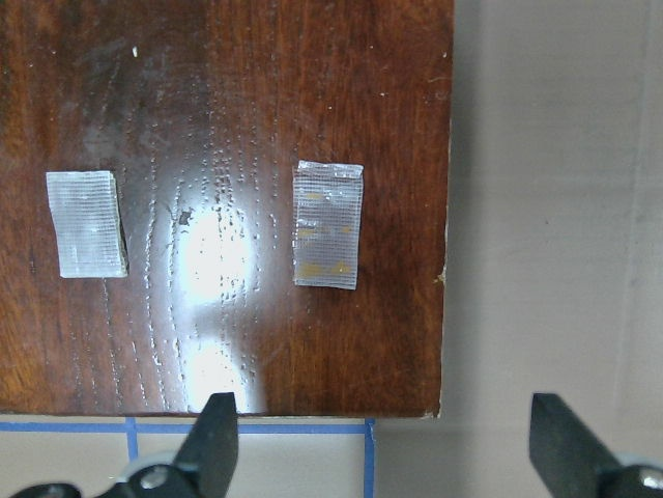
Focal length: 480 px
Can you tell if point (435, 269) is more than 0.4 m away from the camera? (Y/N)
N

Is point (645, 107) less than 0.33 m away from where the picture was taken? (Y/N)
N

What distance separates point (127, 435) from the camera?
about 0.479 m

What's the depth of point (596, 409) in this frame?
about 0.467 m

